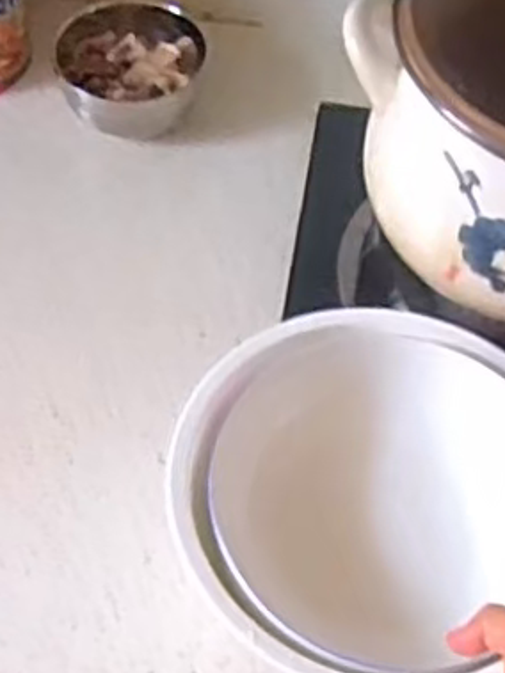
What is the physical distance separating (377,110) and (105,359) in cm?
24.3

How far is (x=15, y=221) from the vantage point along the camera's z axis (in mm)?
769

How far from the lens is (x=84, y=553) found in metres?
0.62

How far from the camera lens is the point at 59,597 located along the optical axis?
60.8 cm

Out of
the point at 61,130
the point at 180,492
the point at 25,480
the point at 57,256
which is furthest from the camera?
the point at 61,130

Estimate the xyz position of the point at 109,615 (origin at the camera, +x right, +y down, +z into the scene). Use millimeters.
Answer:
(-84, 163, 605)

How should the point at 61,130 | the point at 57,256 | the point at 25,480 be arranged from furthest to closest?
the point at 61,130 > the point at 57,256 > the point at 25,480

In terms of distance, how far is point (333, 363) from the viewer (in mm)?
595

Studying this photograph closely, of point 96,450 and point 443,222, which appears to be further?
point 96,450

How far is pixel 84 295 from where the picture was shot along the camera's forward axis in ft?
2.40

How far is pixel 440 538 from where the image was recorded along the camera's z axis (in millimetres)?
596

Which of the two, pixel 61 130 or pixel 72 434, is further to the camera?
pixel 61 130

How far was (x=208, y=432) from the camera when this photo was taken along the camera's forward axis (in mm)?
566

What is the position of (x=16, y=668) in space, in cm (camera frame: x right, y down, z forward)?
(-13.3, 18.8, 58.5)

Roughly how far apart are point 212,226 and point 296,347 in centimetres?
21.1

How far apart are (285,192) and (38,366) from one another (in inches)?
9.21

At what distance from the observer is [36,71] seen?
0.87 meters

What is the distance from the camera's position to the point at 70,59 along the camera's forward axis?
81.5 cm

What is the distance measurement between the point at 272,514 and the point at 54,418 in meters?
0.17

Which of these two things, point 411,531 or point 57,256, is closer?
point 411,531

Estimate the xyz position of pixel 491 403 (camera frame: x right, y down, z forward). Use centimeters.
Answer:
(13.3, 3.8, 58.6)

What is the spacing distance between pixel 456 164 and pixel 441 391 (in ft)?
0.42

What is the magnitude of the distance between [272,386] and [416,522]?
11.6 cm
